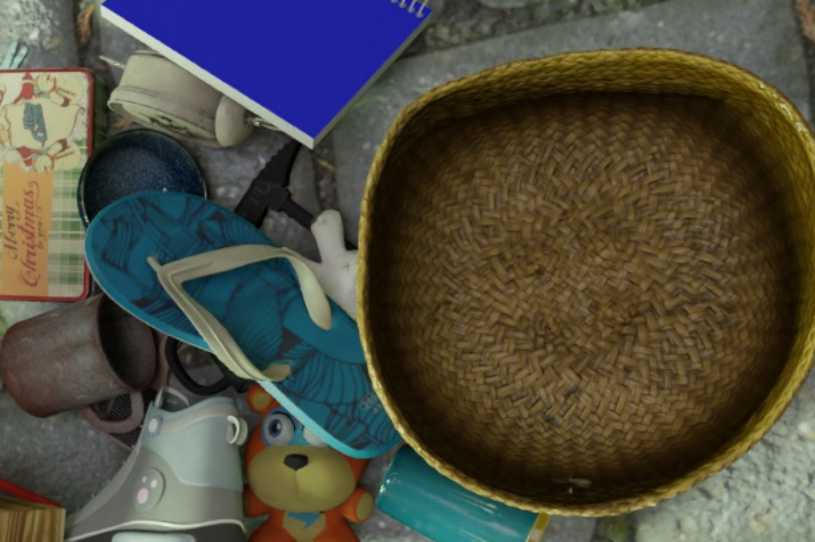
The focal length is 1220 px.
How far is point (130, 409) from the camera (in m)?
1.05
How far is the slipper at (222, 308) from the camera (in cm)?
93.2
